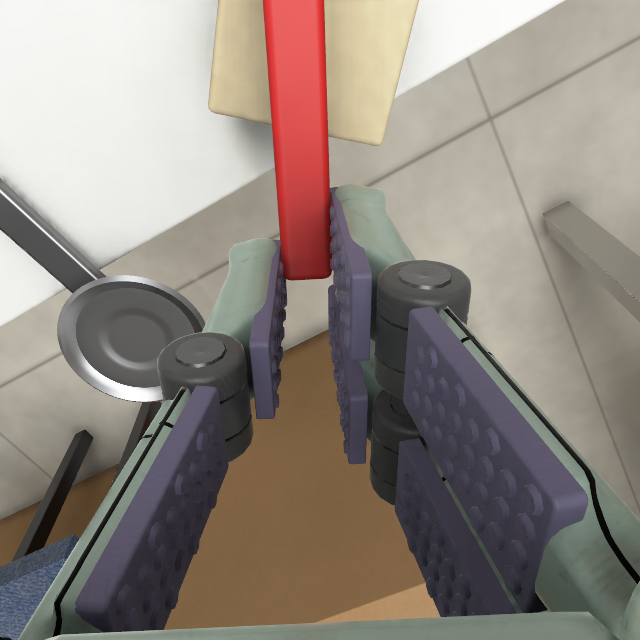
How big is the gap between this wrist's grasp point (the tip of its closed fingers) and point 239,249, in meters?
0.021

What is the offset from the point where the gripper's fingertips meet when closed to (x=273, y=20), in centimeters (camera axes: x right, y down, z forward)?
(-0.6, -5.4, -2.1)

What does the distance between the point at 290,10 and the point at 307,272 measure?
2.15 inches

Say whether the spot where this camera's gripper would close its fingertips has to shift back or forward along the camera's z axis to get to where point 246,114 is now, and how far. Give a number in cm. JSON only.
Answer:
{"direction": "forward", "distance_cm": 2.3}

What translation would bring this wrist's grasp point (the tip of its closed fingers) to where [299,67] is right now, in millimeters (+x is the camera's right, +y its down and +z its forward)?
(-1, -47, -17)

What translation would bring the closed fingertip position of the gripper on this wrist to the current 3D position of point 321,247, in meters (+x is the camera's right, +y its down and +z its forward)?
(0.003, -0.013, 0.000)

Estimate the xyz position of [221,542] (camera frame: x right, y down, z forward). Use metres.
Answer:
(-0.143, 0.324, 0.815)

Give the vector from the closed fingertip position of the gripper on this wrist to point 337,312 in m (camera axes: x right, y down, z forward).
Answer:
(0.007, 0.002, 0.004)

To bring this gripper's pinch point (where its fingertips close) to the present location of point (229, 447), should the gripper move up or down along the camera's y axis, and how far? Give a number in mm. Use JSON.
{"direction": "down", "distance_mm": 26}

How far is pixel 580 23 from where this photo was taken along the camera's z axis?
0.872 meters

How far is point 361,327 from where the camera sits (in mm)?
98

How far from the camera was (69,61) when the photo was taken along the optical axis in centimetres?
18.2

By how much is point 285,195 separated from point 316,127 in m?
0.016

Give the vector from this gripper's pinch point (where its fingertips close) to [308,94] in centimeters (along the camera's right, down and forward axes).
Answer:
(0.0, -4.2, -1.5)

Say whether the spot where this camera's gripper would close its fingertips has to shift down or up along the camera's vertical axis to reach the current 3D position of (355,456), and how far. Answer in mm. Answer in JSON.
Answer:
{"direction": "down", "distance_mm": 32}

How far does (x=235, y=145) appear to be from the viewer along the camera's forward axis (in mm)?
197

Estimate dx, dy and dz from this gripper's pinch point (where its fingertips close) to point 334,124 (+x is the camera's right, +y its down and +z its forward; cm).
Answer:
(0.7, -5.0, 2.5)

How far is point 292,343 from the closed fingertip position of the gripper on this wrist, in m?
1.028

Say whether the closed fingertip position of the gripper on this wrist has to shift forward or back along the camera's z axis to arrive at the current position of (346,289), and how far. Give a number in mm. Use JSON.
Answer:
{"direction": "back", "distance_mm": 28}
